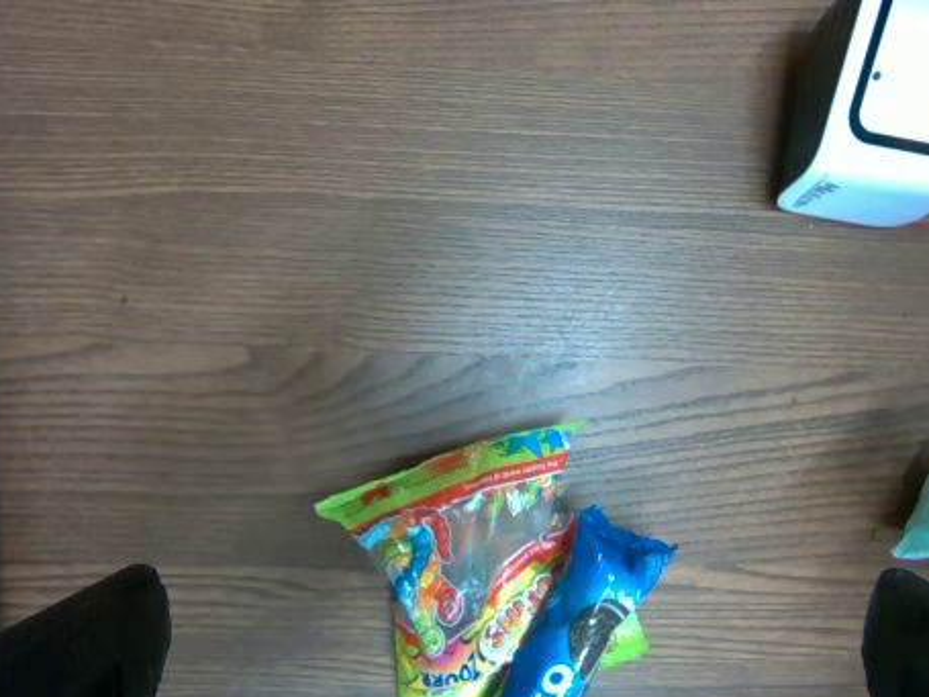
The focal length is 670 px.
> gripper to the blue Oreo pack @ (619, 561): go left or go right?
right
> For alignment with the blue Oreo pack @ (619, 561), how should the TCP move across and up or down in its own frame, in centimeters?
right by 5.8, down by 16.6
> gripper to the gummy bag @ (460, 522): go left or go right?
left
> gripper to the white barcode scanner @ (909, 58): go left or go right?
right
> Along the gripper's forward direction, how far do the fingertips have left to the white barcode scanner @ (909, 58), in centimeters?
30.5
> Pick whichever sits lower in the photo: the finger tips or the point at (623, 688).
the point at (623, 688)
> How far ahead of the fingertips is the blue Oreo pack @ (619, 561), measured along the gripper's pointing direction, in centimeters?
19.3
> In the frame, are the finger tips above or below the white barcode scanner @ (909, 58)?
below
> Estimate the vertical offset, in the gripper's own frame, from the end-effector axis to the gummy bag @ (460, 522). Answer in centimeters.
down by 14.0
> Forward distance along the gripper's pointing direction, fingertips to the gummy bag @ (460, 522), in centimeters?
19.2
